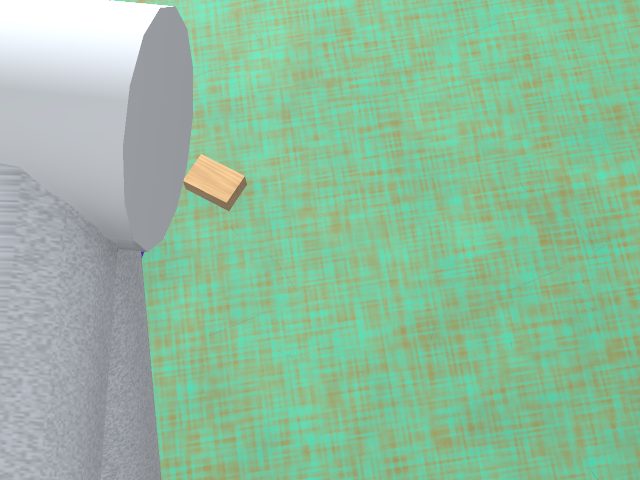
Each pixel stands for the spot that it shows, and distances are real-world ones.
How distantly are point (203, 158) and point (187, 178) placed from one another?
0.062ft

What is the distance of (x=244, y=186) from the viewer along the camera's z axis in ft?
2.59

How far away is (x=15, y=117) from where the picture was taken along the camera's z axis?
31.8 centimetres

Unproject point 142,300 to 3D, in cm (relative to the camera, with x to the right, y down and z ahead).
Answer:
(-6.3, 2.1, 39.7)

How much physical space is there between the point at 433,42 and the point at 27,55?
54.8 cm

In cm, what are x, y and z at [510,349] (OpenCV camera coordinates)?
(12.4, 7.1, 72.9)

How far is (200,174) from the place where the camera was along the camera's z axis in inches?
30.85

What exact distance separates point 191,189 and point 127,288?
0.41 meters

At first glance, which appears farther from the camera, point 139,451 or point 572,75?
point 572,75

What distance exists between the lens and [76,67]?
12.50 inches

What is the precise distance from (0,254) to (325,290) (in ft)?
1.48

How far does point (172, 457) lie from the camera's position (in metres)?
0.71

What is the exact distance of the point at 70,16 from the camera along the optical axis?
1.080 ft

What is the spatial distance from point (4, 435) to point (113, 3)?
0.426 ft

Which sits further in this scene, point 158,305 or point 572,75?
point 572,75

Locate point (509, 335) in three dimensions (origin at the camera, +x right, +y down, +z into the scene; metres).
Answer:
(0.124, 0.062, 0.734)

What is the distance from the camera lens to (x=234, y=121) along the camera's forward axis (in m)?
0.81

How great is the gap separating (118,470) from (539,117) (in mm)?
479

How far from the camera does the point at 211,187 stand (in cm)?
77.9

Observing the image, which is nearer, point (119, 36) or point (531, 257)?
point (119, 36)

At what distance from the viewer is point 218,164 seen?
0.79m

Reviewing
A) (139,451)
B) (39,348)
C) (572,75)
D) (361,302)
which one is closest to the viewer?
(39,348)

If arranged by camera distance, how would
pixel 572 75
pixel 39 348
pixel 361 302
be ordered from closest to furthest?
pixel 39 348
pixel 361 302
pixel 572 75
